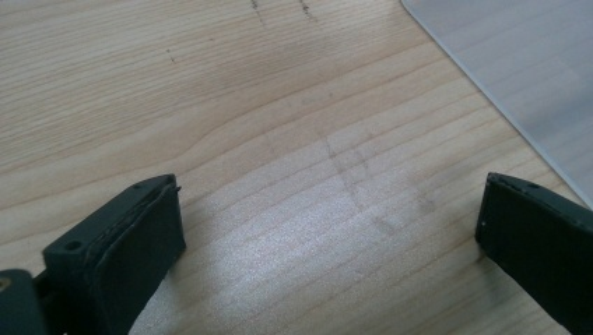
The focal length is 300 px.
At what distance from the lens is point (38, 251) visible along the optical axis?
0.096 metres

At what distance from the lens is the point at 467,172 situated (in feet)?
0.344

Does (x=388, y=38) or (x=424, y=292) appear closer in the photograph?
(x=424, y=292)

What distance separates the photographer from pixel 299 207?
101mm

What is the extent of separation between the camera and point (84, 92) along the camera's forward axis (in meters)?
0.121

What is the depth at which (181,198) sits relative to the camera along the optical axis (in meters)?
0.103

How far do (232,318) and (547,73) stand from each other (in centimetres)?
14.9

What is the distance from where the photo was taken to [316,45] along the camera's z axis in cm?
13.0

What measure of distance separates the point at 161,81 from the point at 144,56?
17 millimetres

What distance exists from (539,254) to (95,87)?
156mm

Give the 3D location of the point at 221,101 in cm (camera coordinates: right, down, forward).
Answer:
(-2.9, -2.6, 11.9)

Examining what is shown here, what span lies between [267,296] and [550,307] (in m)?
0.069

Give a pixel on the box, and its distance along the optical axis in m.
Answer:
[532,77], 0.121 m

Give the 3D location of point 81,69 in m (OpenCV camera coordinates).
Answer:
(-0.090, -0.041, 0.126)

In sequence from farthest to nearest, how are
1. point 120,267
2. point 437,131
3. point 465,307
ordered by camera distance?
point 437,131
point 465,307
point 120,267

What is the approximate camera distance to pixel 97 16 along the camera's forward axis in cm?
13.9

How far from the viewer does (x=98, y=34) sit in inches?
5.27

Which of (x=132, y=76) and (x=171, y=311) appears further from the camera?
(x=132, y=76)
